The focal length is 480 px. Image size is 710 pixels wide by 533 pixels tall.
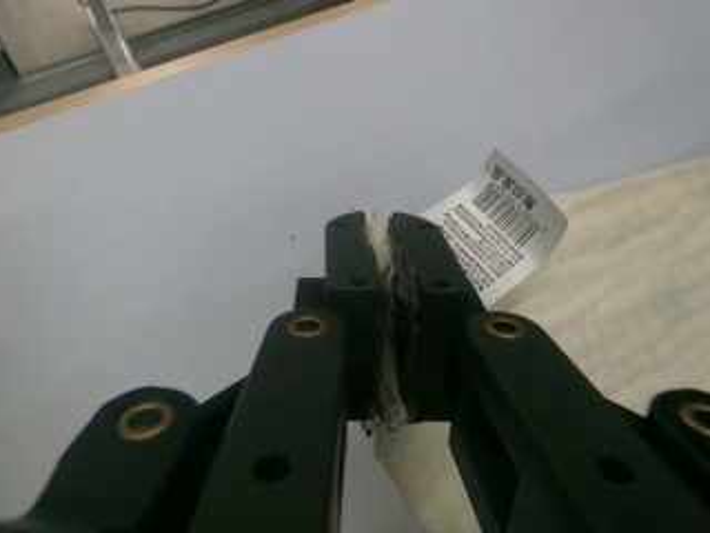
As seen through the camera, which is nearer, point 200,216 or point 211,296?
point 211,296

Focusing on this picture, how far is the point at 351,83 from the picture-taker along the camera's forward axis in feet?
0.816

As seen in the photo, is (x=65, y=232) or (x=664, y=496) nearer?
(x=664, y=496)

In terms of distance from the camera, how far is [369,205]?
0.202m

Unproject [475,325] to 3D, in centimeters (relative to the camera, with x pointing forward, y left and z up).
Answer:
(7.8, -1.9, -0.9)

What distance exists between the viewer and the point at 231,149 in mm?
220

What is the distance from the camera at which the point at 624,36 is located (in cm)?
27.6

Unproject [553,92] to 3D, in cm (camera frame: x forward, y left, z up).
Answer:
(24.7, -10.1, 8.9)

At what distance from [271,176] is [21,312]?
109 millimetres

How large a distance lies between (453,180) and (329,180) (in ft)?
0.177

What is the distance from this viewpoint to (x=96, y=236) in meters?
0.191

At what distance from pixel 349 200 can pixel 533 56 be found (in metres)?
0.146

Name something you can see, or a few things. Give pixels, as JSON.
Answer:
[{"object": "white barcode tag", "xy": [509, 218]}]

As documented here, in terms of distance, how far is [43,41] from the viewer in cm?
143.1

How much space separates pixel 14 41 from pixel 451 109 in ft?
5.621

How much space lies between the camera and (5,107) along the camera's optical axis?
4.116 feet

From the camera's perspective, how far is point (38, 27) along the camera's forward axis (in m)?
1.471

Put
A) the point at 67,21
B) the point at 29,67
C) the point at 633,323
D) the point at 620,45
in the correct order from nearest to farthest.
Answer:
the point at 633,323 → the point at 620,45 → the point at 29,67 → the point at 67,21
